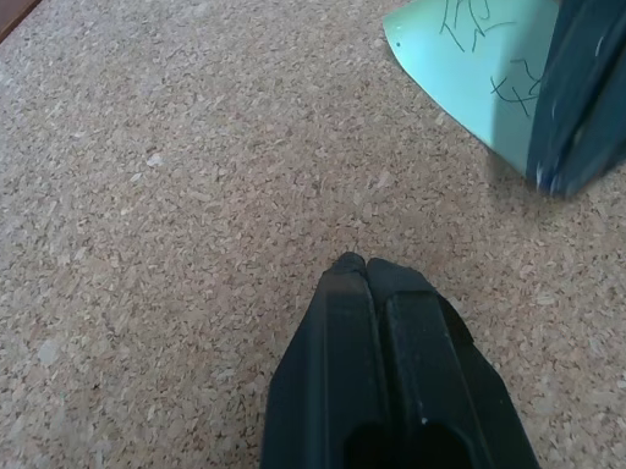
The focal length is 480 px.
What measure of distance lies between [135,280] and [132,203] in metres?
0.023

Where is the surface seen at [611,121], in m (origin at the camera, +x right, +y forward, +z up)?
(0.061, 0.097, 0.023)

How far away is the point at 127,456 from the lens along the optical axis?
3.69 inches

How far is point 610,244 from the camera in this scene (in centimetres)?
10.6

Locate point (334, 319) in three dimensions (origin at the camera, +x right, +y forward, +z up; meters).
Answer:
(0.003, 0.071, -0.013)

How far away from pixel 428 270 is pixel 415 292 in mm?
29

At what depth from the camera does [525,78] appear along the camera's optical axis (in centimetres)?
13.3

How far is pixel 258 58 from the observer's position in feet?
0.489

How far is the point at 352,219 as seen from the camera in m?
0.116

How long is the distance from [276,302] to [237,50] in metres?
0.087

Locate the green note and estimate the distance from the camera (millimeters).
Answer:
(498, 66), 137 millimeters

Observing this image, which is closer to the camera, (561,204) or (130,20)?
(561,204)

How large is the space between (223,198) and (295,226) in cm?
2.1

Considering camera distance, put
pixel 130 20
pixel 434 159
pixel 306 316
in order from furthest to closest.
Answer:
pixel 130 20, pixel 434 159, pixel 306 316

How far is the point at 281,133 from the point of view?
0.433ft

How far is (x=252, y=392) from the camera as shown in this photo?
97mm

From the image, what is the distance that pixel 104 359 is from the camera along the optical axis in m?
0.104

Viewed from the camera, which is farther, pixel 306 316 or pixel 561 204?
pixel 561 204
